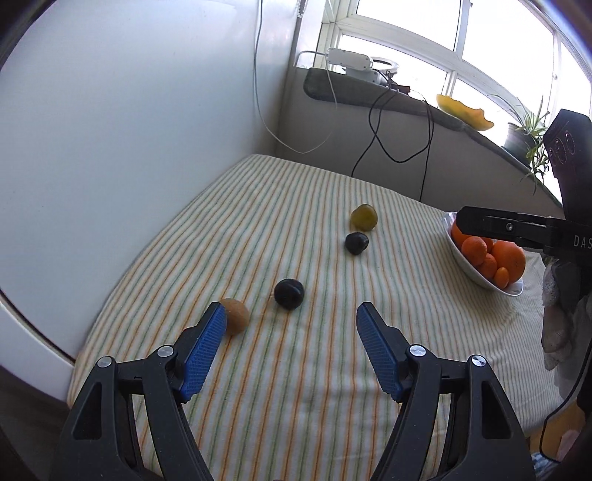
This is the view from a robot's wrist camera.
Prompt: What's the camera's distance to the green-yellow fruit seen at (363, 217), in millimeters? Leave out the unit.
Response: 275

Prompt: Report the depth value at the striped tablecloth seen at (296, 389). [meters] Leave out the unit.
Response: 0.131

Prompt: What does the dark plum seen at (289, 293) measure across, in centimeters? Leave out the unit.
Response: 2.5

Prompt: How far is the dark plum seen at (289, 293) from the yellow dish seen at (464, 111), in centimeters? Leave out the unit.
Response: 63.7

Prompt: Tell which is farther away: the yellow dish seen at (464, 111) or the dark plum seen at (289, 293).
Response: yellow dish

